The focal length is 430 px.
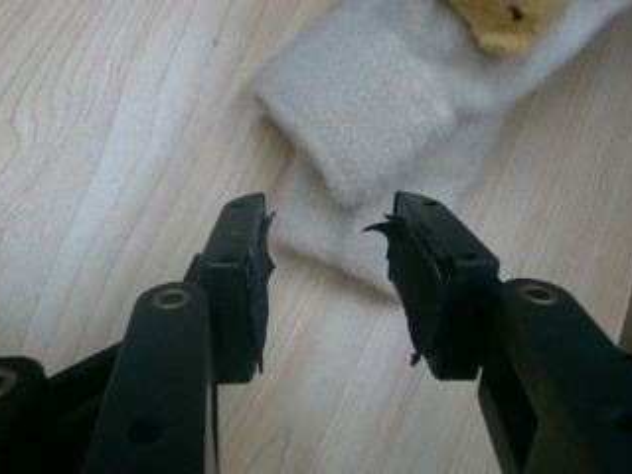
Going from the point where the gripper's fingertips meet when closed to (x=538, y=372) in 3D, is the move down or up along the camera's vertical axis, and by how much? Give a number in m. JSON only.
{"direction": "down", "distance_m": 0.024}

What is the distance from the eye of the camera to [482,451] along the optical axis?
18.0 centimetres

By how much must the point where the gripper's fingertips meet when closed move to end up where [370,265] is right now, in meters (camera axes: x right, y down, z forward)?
(0.020, 0.016, 0.064)

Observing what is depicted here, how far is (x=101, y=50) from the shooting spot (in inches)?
7.41

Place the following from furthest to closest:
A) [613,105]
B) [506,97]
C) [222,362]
[613,105]
[506,97]
[222,362]

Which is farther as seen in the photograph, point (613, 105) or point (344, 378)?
point (613, 105)

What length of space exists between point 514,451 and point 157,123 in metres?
0.176

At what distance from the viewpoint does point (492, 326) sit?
8.0 cm

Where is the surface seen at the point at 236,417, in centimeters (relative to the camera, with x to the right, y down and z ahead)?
(-3.1, 7.0, 16.4)

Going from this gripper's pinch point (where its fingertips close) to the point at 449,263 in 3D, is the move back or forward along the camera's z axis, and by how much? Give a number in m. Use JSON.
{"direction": "back", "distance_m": 0.027}

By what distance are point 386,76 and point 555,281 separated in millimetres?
126

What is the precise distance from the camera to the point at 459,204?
0.191 meters

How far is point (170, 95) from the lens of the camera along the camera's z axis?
190mm

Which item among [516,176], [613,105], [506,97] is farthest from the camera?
[613,105]

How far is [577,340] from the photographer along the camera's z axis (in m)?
0.065

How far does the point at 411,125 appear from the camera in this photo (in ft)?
0.551

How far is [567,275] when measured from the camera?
20.9cm

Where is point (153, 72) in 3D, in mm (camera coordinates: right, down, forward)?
(-74, -75, 191)

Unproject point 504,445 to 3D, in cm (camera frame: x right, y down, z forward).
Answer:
(3.1, 3.4, 7.1)

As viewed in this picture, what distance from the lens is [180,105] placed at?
7.46 inches

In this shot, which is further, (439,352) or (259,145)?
(259,145)

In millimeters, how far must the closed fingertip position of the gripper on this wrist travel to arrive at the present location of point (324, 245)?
65

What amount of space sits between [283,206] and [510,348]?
0.122 meters

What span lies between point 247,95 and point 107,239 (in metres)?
0.089

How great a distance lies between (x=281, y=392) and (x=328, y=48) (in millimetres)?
139

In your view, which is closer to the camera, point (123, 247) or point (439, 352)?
point (439, 352)

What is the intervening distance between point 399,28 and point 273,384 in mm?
154
